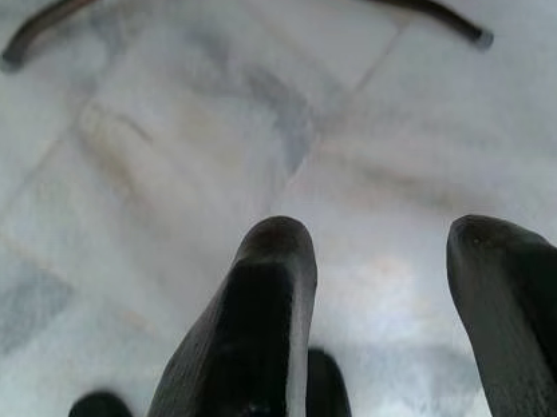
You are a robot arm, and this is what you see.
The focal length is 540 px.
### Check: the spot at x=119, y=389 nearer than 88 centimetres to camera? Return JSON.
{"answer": true}

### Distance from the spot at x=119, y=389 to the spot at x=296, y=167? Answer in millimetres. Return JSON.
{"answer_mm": 338}

